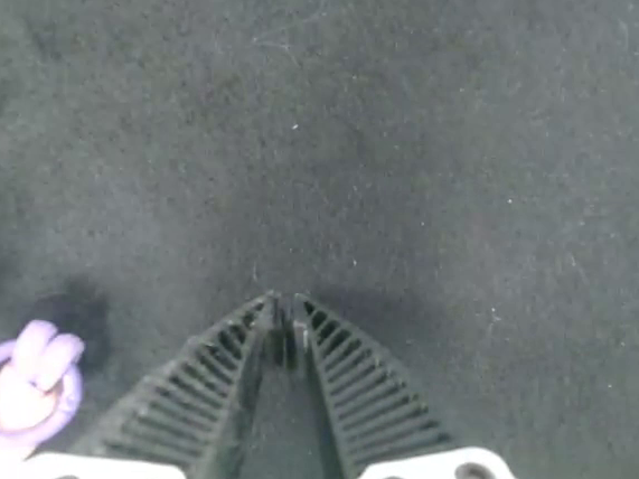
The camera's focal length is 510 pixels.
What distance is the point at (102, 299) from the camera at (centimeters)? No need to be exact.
14 cm
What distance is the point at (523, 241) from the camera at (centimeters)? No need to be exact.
14 cm
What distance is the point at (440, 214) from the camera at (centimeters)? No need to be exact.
14 cm
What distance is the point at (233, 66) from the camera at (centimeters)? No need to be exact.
14 cm
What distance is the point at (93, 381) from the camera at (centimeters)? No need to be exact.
14 cm
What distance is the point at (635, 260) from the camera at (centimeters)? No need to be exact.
15 cm
